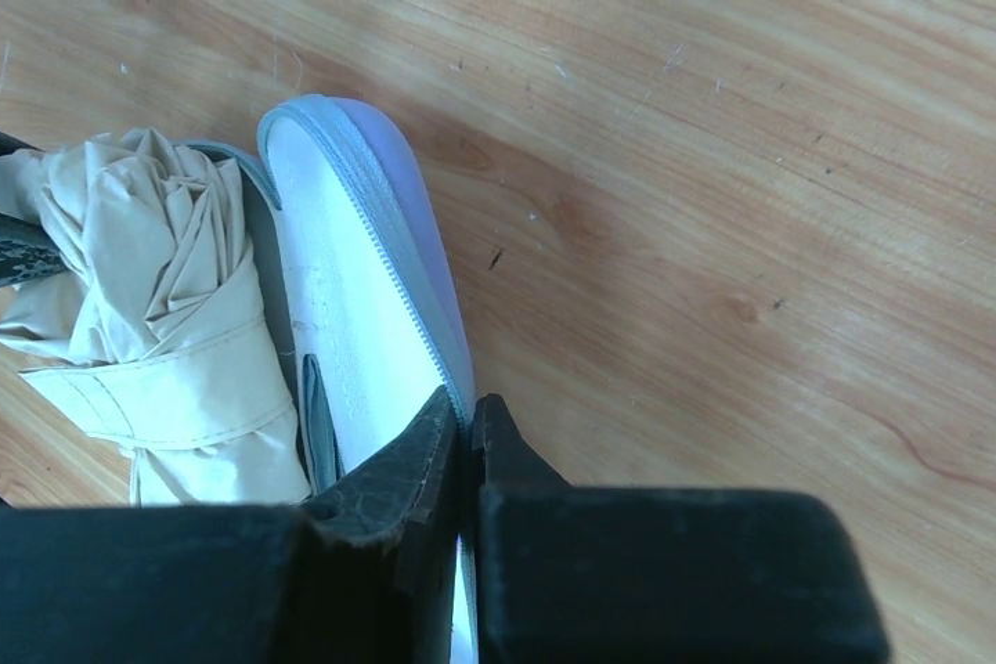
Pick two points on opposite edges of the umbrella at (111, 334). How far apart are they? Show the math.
Actual span ≈ 6.8 cm
Endpoints: (20, 351), (261, 307)
Span in pixels = √((261 - 20)² + (351 - 307)²) = 245 px
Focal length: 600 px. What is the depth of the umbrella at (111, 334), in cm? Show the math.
Depth = focal length · actual span / span in pixels = 600 · 6.8 / 245 = 16.7 cm
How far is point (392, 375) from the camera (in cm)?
16.6
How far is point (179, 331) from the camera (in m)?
0.161
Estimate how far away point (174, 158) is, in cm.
16.7
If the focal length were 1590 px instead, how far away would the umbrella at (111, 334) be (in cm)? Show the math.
Depth = focal length · actual span / span in pixels = 1590 · 6.8 / 245 = 44.1 cm
